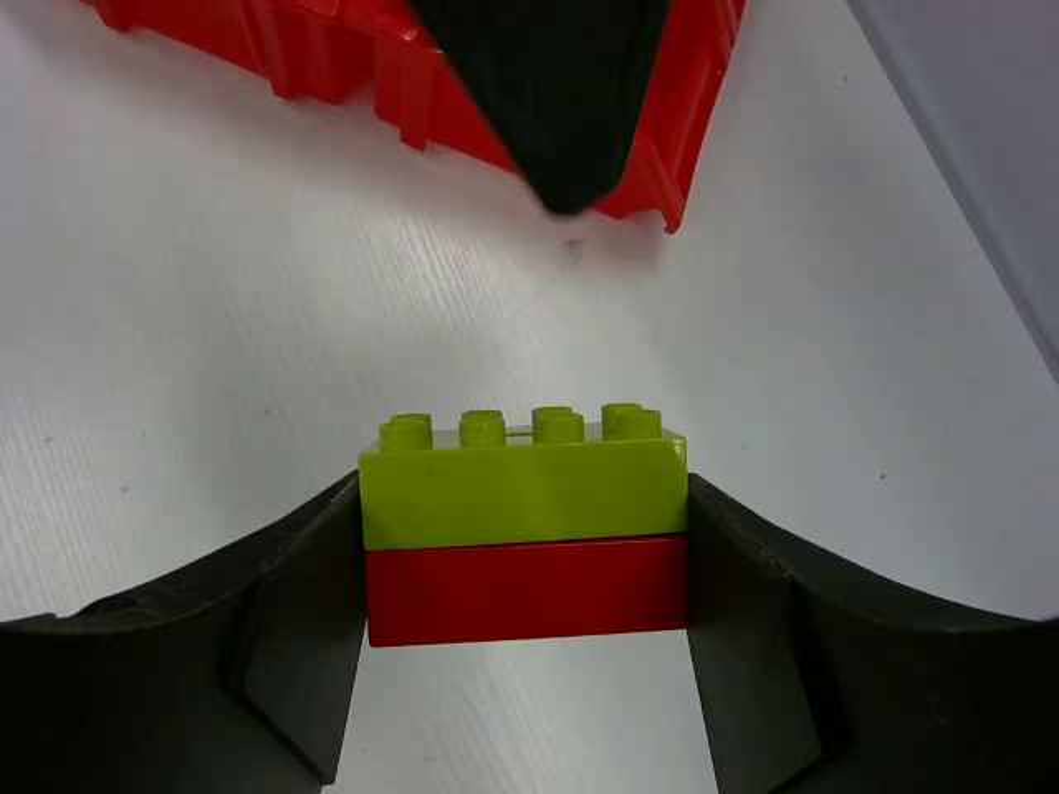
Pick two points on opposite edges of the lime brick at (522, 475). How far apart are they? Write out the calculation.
True size ~ 6.2 cm
Edge pixels: (361, 483), (685, 468)
Size in pixels = sqrt((685 - 361)**2 + (483 - 468)**2) = 324 px
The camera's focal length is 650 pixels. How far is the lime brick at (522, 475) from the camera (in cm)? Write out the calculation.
Depth = focal length * true size / size in pixels = 650 * 6.2 / 324 = 12.4 cm
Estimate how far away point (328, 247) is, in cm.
32.6
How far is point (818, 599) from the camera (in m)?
0.074
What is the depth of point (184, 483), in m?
0.291
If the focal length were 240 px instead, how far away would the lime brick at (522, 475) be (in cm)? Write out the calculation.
Depth = focal length * true size / size in pixels = 240 * 6.2 / 324 = 4.6 cm
